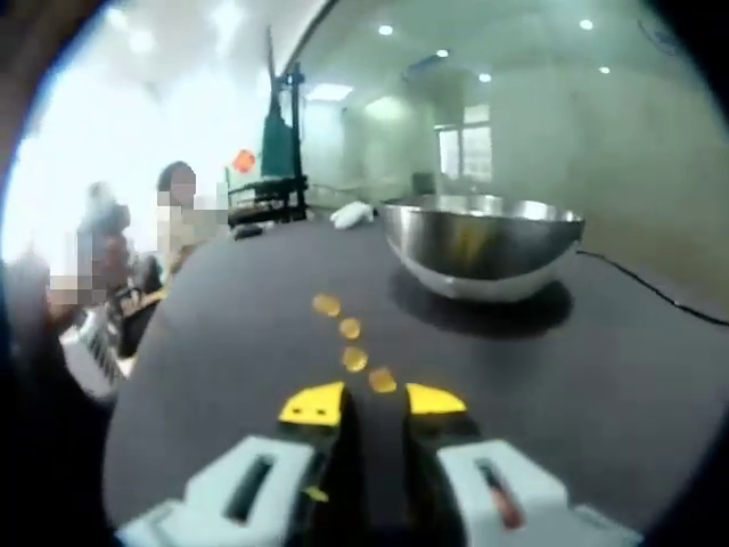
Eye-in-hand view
Operator: Looking at this photo, would you say the spot at pixel 332,119 is nearer to the camera than the bowl seen at 484,242? Answer in JSON.
Robot: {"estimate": false}
Operator: What is the distance between the camera and the spot at pixel 371,234? (in mm) Answer in JSON.
Robot: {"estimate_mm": 527}
Operator: Which is the more faraway one, the spot at pixel 299,261 or the spot at pixel 311,245? Answer in JSON.
Robot: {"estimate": "spot at pixel 311,245"}
